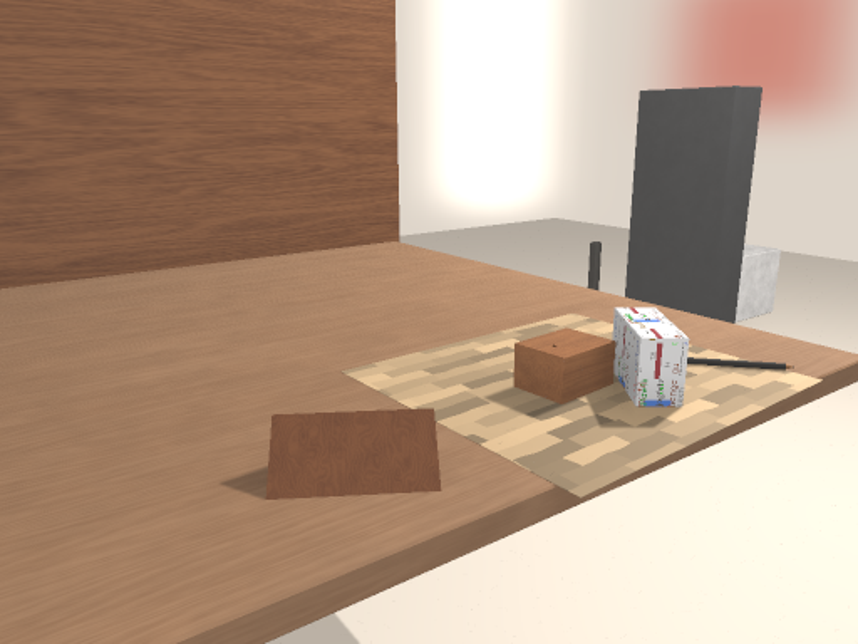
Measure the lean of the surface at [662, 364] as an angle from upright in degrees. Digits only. 0
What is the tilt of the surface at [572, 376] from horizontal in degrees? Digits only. 90
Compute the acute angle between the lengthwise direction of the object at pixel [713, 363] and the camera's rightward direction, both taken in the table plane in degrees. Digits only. 13
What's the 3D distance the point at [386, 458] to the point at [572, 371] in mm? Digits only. 242
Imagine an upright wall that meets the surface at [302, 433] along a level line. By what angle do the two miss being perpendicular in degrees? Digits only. 37
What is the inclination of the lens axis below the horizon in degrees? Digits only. 16
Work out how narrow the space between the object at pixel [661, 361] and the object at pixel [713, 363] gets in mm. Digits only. 32
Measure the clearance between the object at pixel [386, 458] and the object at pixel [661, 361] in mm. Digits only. 230
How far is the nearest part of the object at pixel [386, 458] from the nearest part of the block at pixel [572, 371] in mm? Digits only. 172
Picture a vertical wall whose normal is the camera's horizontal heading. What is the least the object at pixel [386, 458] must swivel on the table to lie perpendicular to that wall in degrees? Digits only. 85
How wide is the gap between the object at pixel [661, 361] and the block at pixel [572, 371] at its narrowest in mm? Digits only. 9
